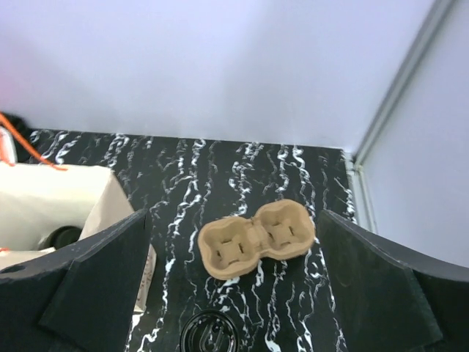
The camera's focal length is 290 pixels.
What lateral offset separates the bag @ <45, 199> from the gripper's fingertips? No need to be exact. Reply in plain English.
Answer: Lining my fingers up with the bag @ <45, 199> takes a sideways move of 297 mm left.
Q: how far are the fingertips from the round black coffee lid @ <209, 331>? No need to be exact. Reply in plain English.
Answer: Straight-line range from the fingertips to the round black coffee lid @ <209, 331>: 360 mm.
If the hand keeps moving straight where it points, how far until the fingertips are level with the bag @ <45, 199>? No need to be exact. Reply in plain English.
Answer: The fingertips would draw even with the bag @ <45, 199> after a forward move of 180 mm.
